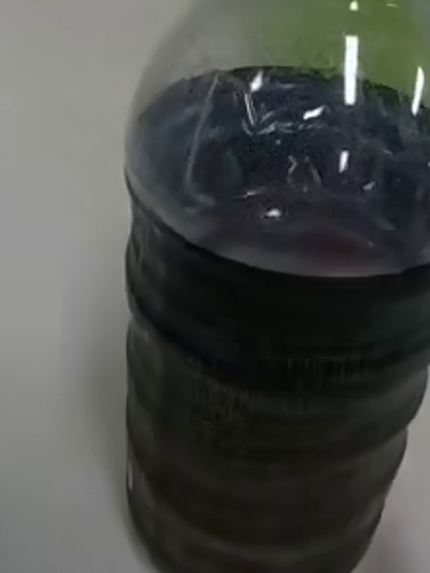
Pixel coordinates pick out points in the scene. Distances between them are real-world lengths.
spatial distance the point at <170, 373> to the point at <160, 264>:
0.025m
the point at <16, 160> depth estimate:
0.335m
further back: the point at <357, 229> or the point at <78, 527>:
the point at <78, 527>
